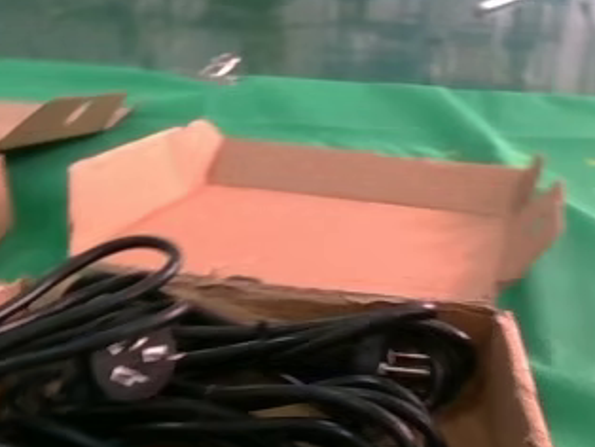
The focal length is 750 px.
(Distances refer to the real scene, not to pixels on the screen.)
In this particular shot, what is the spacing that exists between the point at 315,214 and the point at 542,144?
0.22 m

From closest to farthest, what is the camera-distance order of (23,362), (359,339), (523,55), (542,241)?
(23,362), (359,339), (542,241), (523,55)

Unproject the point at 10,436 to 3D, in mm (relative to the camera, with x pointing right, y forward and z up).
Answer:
(-114, 301, -85)

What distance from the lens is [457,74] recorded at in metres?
3.04

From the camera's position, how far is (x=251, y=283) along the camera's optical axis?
374 mm

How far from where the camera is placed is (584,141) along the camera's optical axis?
602mm

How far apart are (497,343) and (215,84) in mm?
502

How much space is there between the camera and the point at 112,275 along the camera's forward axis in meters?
0.36

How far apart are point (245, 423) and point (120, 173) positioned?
0.22 m

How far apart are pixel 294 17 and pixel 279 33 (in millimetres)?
241

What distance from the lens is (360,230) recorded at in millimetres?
472

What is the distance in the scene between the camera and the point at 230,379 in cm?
33.4

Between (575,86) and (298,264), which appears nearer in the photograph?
(298,264)

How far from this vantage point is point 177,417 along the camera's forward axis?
12.08 inches

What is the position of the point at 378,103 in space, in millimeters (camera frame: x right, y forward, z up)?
(75, 690, 110)

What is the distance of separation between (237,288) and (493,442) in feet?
0.48

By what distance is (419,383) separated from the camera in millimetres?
316

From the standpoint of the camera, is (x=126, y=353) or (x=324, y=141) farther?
(x=324, y=141)

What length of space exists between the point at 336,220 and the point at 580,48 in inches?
123.99

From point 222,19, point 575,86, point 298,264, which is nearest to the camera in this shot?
point 298,264

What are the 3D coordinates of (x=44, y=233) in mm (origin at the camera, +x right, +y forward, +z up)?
(-163, 499, -8)

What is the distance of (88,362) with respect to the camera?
0.989ft

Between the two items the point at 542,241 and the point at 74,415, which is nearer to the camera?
the point at 74,415
